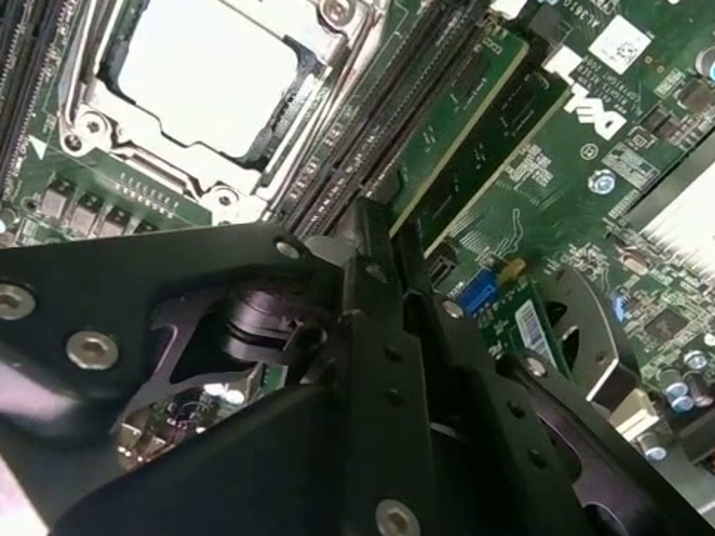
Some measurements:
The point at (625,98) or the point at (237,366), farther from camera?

the point at (625,98)

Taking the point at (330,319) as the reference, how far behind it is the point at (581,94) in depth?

59 mm

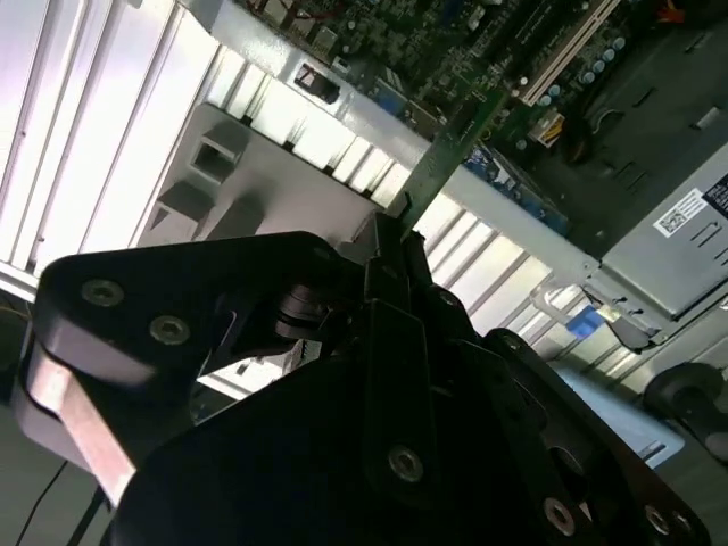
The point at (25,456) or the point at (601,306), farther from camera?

the point at (25,456)

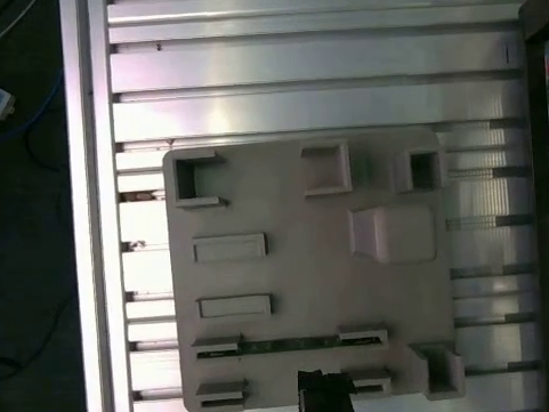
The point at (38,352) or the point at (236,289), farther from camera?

the point at (38,352)

